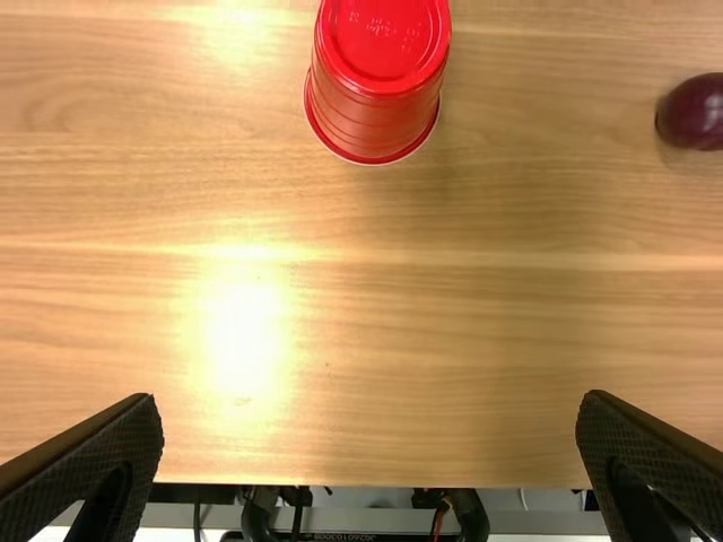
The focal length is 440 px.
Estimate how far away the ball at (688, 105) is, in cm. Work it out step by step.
Physical size ≈ 4.6 cm
Endpoints: (688, 79), (688, 149)
Size in pixels = 149 - 79 = 70 px
Depth = focal length * physical size / size in pixels = 440 * 4.6 / 70 = 28.9 cm
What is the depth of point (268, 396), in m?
0.33
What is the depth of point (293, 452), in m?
0.34
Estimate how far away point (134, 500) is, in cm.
7.2
